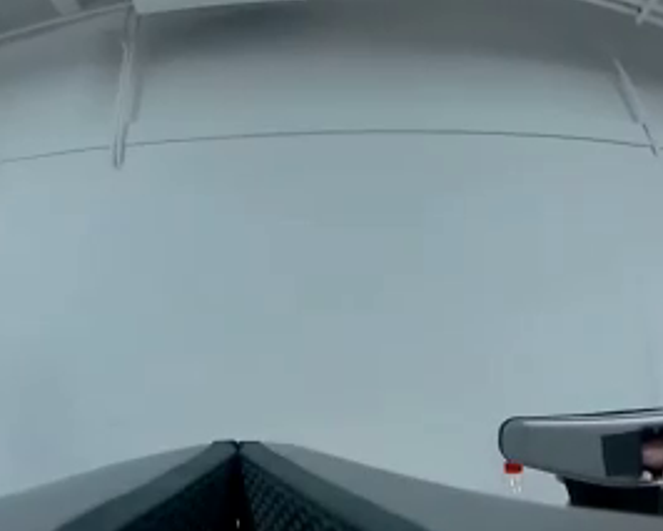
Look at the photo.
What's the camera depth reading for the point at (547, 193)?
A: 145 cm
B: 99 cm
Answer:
A: 145 cm
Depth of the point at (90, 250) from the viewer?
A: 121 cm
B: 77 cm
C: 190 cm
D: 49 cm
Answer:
A: 121 cm
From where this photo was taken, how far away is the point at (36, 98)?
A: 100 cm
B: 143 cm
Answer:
B: 143 cm
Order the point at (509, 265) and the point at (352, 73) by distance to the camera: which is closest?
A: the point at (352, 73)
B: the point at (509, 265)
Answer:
B: the point at (509, 265)
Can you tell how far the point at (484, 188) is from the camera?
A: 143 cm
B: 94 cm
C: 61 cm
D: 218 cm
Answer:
A: 143 cm
